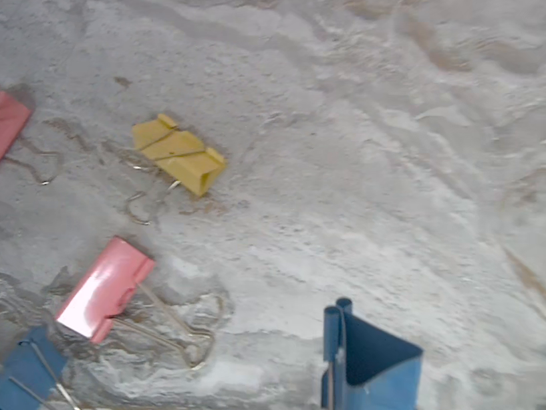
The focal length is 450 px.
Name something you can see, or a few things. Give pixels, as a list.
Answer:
- blue binder clip (379, 392)

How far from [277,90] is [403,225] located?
0.375ft

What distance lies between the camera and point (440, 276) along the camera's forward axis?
25.6cm

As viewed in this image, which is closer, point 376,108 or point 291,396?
point 291,396

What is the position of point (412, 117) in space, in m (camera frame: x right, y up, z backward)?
(0.092, 0.053, -0.283)

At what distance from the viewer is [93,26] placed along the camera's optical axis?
0.31 m

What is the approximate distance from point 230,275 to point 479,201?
158 millimetres

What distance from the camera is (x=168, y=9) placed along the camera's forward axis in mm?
314

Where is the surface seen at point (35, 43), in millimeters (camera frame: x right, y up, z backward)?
(-148, 96, -312)

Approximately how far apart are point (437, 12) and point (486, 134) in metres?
0.09

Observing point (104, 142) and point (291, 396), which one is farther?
point (104, 142)

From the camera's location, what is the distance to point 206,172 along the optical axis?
267 millimetres

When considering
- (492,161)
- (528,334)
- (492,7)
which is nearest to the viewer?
(528,334)

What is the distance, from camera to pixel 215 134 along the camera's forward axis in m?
0.29

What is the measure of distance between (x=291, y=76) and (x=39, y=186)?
16.3 centimetres

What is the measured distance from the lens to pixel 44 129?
0.30 meters

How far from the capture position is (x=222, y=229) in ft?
0.89

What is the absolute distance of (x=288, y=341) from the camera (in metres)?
0.25
